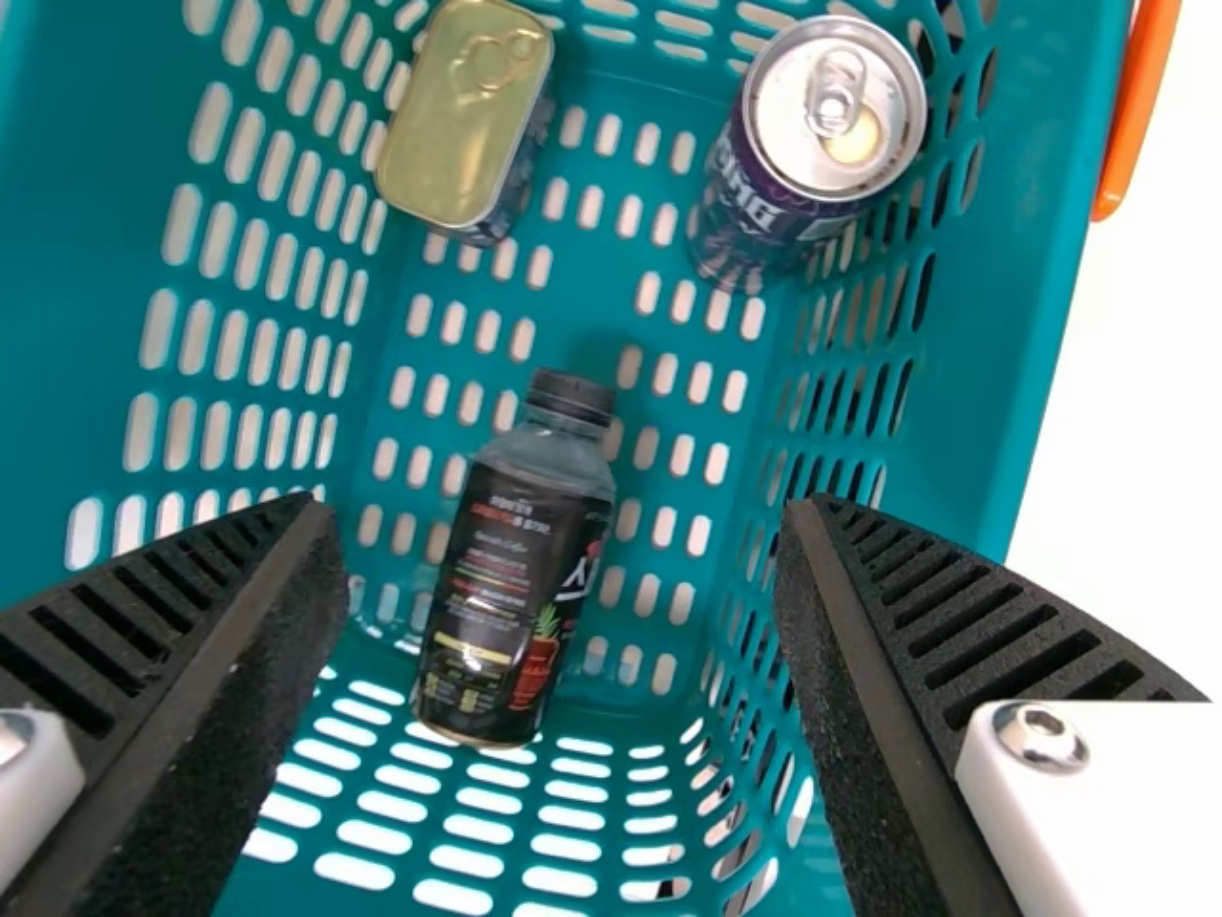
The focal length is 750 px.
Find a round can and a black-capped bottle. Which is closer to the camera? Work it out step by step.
Round can: pixel (825, 125), depth ≈ 21.8 cm
Black-capped bottle: pixel (524, 553), depth ≈ 30.6 cm
Compare the depths: 21.8 < 30.6
Closer: round can
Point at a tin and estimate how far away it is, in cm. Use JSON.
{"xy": [472, 119], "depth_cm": 32.2}
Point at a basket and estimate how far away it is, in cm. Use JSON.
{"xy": [235, 333], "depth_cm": 27.1}
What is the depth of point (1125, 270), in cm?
23.3
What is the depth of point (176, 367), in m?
0.246
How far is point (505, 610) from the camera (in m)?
0.306
